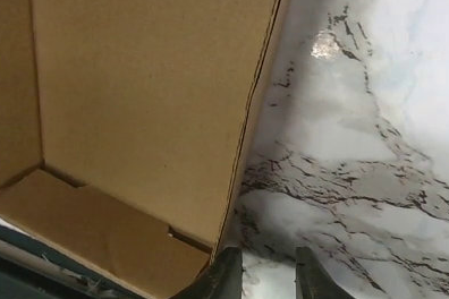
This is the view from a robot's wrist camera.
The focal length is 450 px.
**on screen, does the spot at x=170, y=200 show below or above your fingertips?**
above

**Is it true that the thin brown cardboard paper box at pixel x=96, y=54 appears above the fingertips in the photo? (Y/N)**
Y

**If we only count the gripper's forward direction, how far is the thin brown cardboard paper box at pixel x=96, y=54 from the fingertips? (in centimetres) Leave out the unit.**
4.1

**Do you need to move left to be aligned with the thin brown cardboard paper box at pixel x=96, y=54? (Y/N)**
Y

